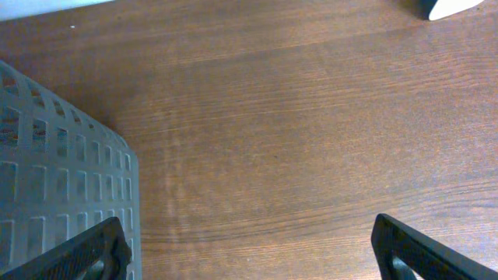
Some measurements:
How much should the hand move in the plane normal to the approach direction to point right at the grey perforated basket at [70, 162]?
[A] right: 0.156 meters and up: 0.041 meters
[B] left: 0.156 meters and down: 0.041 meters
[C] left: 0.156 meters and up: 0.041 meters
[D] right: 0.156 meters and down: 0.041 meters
[B] left: 0.156 meters and down: 0.041 meters
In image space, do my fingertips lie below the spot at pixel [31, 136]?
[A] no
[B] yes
[B] yes
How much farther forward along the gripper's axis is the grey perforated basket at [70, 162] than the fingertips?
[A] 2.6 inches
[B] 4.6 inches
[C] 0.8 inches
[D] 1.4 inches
[B] 4.6 inches
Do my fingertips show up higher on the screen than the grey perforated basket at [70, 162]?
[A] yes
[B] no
[B] no
